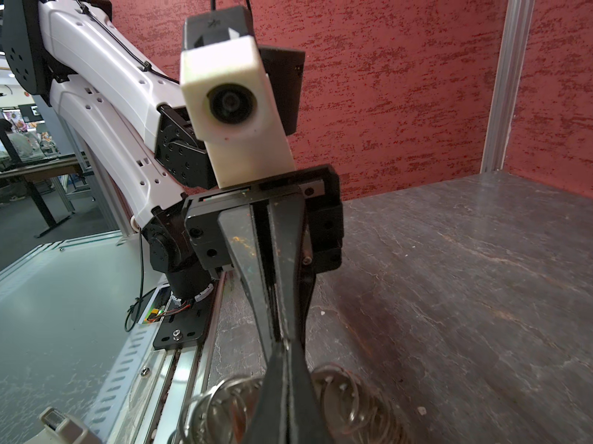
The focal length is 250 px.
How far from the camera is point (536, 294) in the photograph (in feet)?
1.092

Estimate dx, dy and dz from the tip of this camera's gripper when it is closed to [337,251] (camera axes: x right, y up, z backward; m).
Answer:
(0.034, 0.029, -0.081)

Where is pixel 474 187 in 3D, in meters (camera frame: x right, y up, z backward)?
(0.422, 0.077, -0.619)

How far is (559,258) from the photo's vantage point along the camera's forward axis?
15.10 inches

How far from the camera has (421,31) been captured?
583mm

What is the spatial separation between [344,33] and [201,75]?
0.601 metres

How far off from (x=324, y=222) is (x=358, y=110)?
55.0cm

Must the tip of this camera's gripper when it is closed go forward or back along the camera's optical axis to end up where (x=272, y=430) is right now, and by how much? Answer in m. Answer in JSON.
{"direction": "back", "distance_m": 0.036}

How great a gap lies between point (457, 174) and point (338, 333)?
647 mm

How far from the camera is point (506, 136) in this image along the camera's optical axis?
683 millimetres

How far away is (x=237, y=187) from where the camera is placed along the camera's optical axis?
0.543ft

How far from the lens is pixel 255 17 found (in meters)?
0.525

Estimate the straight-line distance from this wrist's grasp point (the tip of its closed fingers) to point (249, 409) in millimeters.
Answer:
86

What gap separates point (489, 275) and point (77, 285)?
720 mm

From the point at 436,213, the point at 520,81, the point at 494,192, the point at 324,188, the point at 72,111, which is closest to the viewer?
the point at 324,188

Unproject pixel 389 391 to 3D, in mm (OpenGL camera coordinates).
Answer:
(91, -156, -256)

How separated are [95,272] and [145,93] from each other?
1.465 ft

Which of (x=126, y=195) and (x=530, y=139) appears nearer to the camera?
(x=126, y=195)

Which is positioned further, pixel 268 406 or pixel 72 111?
pixel 72 111

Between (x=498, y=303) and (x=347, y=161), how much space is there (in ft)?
1.473

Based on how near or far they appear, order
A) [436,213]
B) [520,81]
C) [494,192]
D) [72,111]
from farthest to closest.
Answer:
[520,81] → [494,192] → [436,213] → [72,111]

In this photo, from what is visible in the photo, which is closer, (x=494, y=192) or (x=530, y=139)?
(x=494, y=192)

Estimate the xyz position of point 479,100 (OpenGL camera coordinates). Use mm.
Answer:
(472, 295, -668)

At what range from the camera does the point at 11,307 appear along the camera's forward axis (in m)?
0.447

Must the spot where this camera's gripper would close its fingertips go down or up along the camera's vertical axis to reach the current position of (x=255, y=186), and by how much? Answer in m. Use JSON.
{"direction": "up", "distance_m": 0.070}

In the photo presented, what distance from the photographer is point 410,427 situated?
229 millimetres

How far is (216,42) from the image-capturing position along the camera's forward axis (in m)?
0.095
